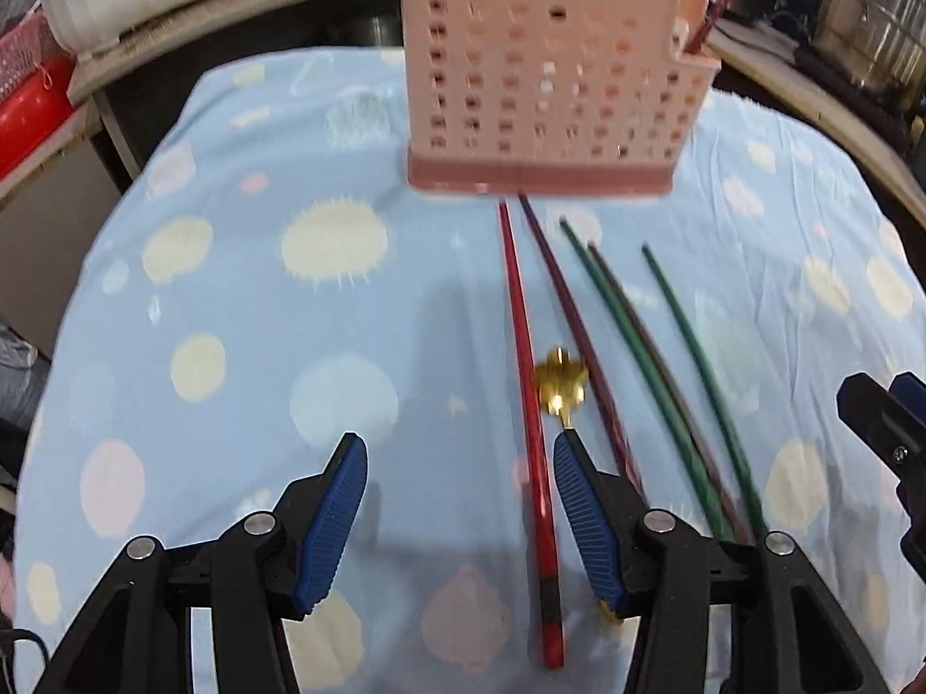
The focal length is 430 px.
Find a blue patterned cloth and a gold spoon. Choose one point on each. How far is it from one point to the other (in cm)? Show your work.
Blue patterned cloth: pixel (234, 328), depth ≈ 20.0 cm
Gold spoon: pixel (562, 391), depth ≈ 18.4 cm
Difference in the image plane ≈ 16.3 cm
Depth difference = 20.0 - 18.4 = 1.6 cm
Total distance = √(difference in the image plane² + depth difference²) = √(16.3² + 1.6²) = 16.4 cm
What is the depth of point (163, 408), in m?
0.17
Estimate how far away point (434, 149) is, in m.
0.24
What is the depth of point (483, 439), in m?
0.18
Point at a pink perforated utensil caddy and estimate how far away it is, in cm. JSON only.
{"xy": [548, 83], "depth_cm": 20.0}
